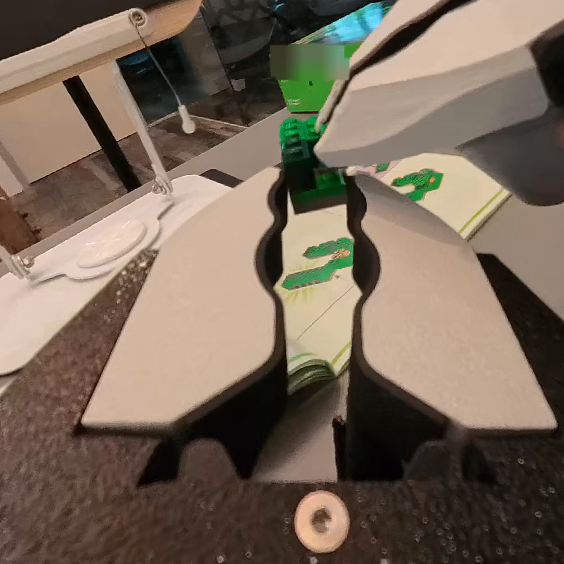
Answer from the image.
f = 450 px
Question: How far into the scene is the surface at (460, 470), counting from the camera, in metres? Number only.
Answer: 0.063

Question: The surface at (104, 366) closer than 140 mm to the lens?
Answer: Yes

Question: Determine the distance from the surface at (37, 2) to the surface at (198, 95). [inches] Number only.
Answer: 152.0

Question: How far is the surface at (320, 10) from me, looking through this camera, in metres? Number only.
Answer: 3.041

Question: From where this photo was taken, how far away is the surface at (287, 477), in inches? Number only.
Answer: 7.8

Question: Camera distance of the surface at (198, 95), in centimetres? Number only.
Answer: 382.2

